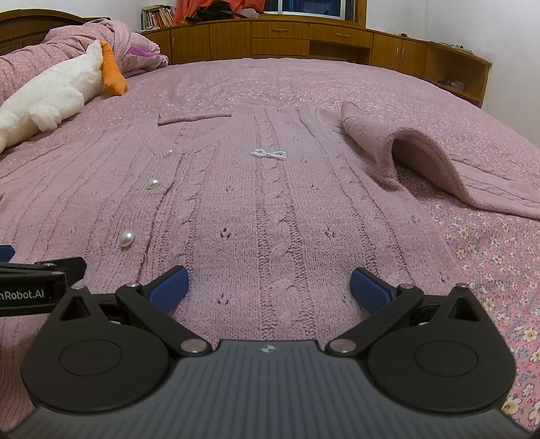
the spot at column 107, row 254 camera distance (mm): 144
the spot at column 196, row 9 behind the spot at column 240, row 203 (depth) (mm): 1542
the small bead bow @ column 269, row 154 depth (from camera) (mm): 246
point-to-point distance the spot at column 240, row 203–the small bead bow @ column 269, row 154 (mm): 84
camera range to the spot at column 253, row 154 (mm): 248
